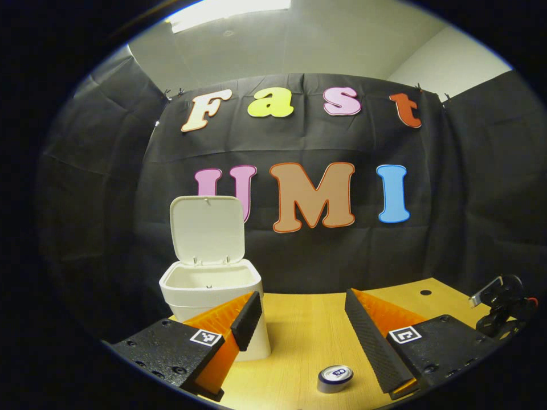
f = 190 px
Checking the spot at pixel (198,284) against the spot at pixel (239,154), the one with less depth is the spot at pixel (198,284).
From the lens, the spot at pixel (388,266) is about 0.605 meters away.
The camera depth at the spot at pixel (334,85) is 0.670 meters.
The range from the camera to the spot at pixel (391,220) is 0.605 meters.
The range from the camera to the spot at pixel (326,191) is 0.654 meters.
